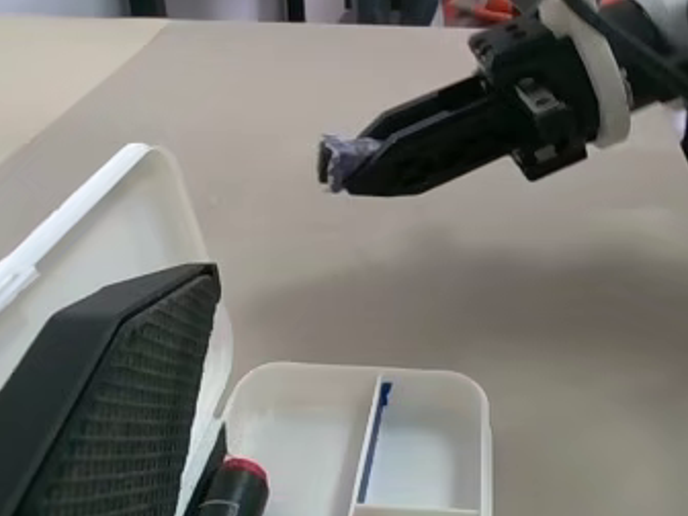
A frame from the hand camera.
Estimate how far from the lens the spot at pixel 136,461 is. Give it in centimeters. Depth: 7.9 centimeters.
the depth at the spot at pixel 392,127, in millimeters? The spot at pixel 392,127 sits about 315 millimeters away.
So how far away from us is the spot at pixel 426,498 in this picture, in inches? I'd estimate 9.6 inches.
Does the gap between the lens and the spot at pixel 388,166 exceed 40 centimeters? no
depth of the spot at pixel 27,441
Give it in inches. 2.6 inches.
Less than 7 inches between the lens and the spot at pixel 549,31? no
